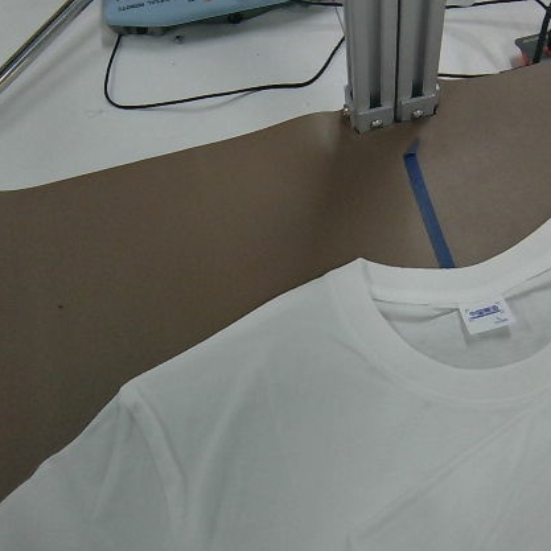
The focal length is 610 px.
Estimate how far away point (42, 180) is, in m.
0.64
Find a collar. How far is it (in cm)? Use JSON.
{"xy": [482, 321], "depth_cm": 40.0}
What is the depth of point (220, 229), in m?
0.46
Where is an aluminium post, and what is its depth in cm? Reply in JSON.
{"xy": [394, 49], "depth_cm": 41.0}
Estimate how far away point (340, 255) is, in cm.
43.6
